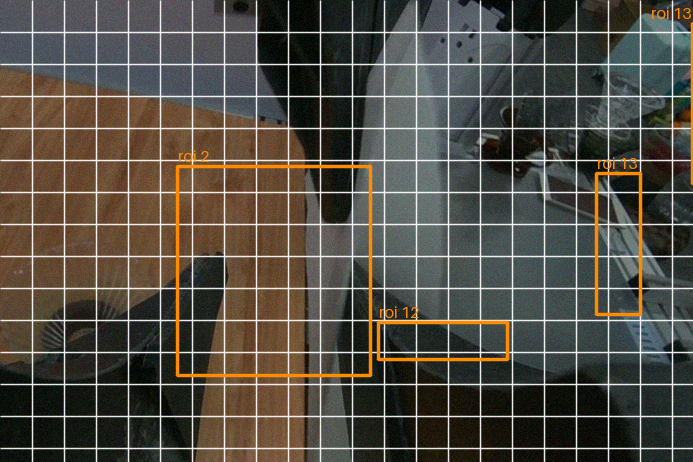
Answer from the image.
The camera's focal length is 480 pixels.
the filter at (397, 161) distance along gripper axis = 0.6 centimeters
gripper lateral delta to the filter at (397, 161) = right: 3.2 centimeters
